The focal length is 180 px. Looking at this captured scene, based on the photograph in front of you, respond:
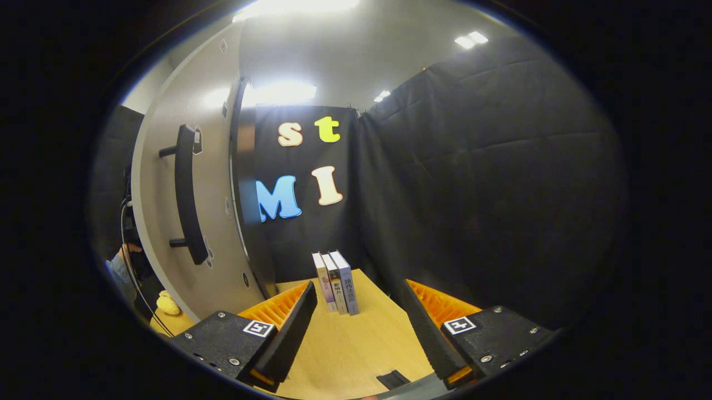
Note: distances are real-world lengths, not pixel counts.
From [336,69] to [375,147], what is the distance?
214.2 cm

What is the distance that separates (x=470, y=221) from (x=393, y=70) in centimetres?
286.3

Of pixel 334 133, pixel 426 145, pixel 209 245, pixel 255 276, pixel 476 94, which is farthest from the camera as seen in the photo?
pixel 334 133

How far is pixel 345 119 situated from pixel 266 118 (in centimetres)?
62.6

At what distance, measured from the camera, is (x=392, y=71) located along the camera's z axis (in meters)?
2.039

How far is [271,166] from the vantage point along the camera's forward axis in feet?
3.395

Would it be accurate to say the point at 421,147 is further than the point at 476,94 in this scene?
Yes

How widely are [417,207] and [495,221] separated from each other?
1.282ft

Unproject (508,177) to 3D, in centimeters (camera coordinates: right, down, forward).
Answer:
(50.2, -10.0, 42.9)

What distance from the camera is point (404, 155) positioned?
87.5 centimetres

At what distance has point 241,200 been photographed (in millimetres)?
353

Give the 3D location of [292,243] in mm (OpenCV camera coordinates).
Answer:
(-388, 269, 1014)

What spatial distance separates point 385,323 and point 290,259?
742 millimetres

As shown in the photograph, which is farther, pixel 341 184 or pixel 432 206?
pixel 341 184

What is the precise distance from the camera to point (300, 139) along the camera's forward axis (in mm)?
1139

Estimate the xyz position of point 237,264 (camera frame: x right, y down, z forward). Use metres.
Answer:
(-0.239, 0.138, 0.282)

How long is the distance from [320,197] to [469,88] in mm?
1069

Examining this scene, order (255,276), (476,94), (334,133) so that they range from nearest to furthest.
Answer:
(255,276) → (476,94) → (334,133)

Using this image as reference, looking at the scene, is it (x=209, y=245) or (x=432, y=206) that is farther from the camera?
(x=432, y=206)

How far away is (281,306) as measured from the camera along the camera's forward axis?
97 mm

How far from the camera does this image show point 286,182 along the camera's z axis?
105.8cm

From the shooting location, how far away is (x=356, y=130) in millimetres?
1267

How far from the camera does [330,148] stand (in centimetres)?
121.0
